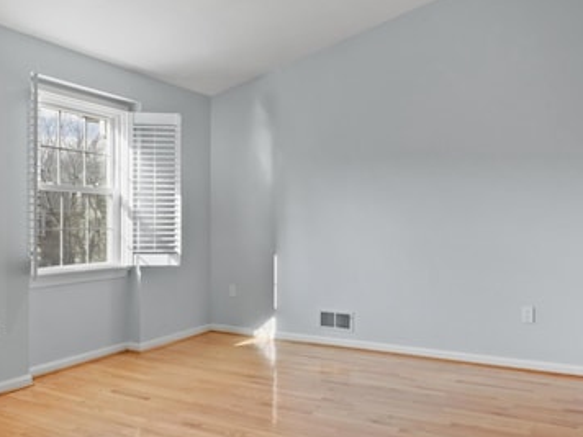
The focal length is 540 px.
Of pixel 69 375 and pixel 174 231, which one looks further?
pixel 174 231

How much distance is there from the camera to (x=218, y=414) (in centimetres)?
312

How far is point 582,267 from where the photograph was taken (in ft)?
13.0

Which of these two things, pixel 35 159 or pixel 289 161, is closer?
pixel 35 159

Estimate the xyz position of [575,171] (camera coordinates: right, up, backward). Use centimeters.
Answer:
(206, 34, -400)

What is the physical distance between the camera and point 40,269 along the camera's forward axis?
13.0ft

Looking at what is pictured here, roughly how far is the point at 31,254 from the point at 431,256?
3.04 metres

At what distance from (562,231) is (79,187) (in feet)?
12.1

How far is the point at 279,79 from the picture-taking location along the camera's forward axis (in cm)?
521

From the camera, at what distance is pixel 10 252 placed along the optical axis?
12.0 feet

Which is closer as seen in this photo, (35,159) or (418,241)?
(35,159)

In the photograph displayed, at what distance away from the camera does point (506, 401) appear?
338 centimetres

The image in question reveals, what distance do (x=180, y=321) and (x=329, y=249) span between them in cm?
159

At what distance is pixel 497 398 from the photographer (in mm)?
3438

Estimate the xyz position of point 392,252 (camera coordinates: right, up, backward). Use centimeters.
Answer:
(86, -30, -463)

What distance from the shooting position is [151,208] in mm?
4642

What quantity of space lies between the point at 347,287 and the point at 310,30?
2.21 meters

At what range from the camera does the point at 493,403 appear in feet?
11.0

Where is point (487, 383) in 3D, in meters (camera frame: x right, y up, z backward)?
(1.36, -1.15, -3.76)

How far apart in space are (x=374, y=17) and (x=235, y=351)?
10.0 ft

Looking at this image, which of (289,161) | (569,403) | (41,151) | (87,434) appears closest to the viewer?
(87,434)

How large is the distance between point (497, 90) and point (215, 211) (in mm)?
2845

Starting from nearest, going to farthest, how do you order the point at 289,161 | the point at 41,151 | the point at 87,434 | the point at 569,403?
the point at 87,434
the point at 569,403
the point at 41,151
the point at 289,161
